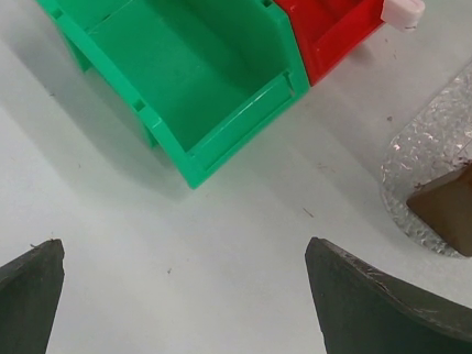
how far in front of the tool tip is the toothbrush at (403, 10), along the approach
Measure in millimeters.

Around 215 mm forward.

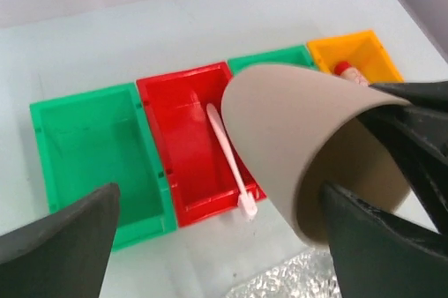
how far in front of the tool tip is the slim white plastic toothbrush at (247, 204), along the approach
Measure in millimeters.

Around 116 mm forward.

